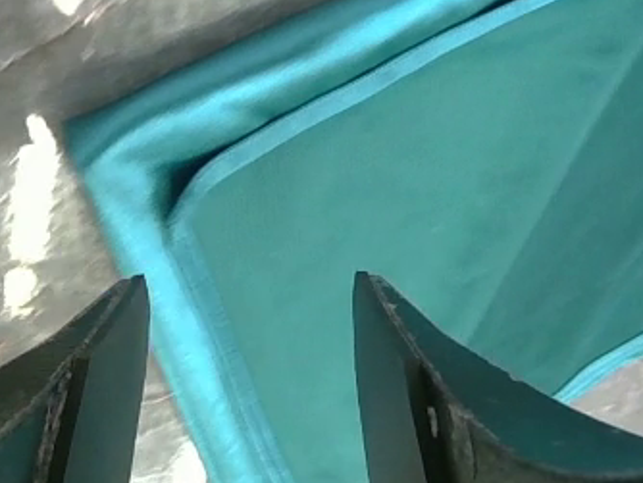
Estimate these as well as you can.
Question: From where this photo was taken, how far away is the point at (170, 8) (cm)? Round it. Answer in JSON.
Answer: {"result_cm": 17}

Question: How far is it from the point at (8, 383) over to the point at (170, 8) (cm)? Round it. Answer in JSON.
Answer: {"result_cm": 11}

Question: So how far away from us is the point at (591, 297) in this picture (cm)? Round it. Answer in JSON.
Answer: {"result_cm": 34}

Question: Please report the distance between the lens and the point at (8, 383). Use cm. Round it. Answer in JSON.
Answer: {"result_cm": 9}

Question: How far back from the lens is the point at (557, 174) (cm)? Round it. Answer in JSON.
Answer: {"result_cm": 29}

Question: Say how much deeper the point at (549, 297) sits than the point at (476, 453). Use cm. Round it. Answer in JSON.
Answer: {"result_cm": 25}

